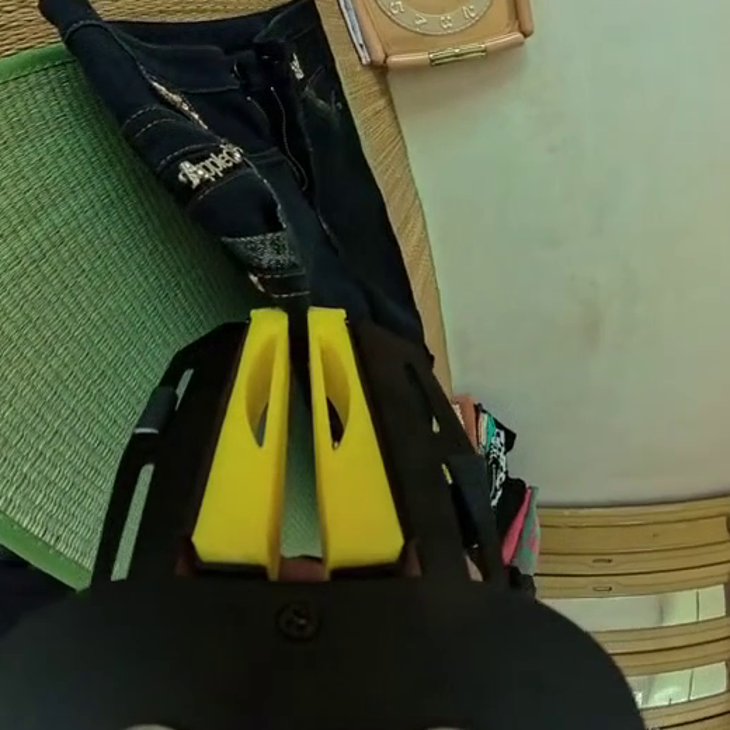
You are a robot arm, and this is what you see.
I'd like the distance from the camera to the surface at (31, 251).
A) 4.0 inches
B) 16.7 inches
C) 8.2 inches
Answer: C) 8.2 inches
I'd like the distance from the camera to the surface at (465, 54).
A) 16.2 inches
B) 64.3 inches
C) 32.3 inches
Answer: C) 32.3 inches
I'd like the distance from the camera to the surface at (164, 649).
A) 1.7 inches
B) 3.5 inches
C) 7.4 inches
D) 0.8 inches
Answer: A) 1.7 inches
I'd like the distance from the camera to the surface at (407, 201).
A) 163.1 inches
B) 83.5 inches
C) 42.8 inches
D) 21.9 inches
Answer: C) 42.8 inches
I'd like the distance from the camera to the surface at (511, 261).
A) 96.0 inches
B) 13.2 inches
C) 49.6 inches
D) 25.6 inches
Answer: C) 49.6 inches
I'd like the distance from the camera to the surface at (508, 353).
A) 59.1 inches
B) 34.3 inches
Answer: A) 59.1 inches
